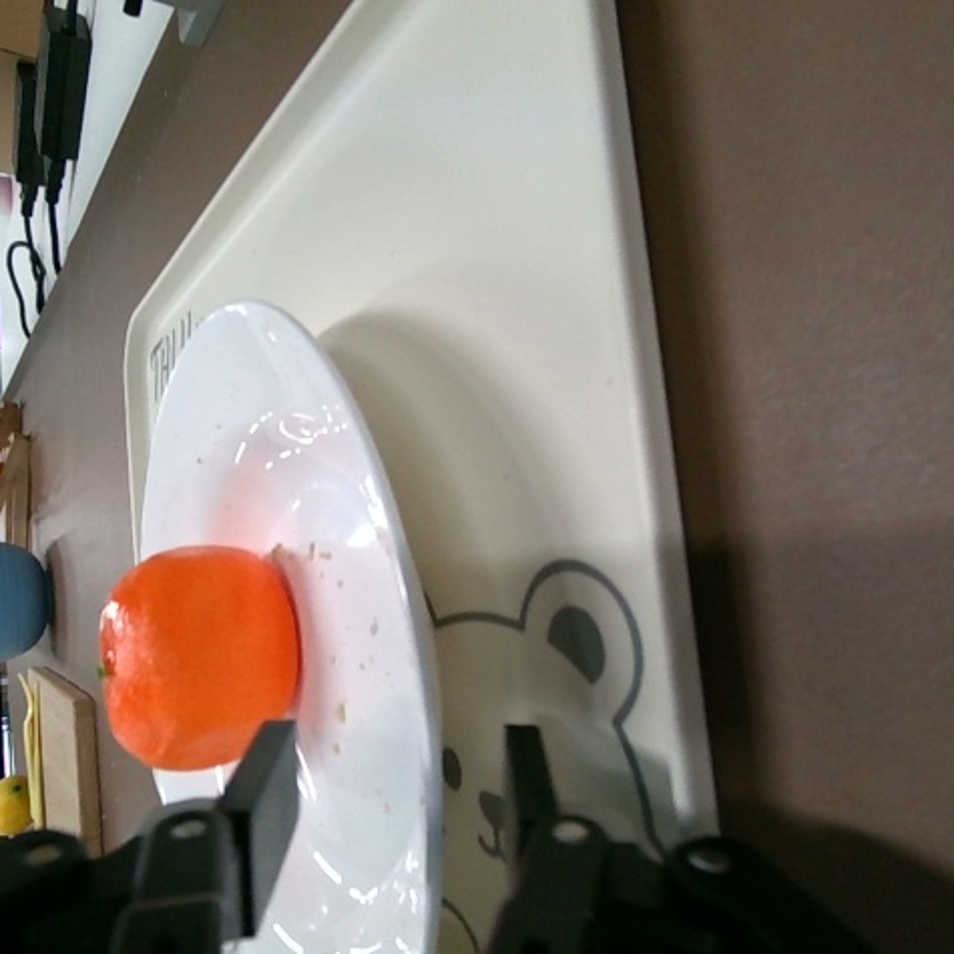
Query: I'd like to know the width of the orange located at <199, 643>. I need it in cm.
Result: About 6.1 centimetres, judging by the image.
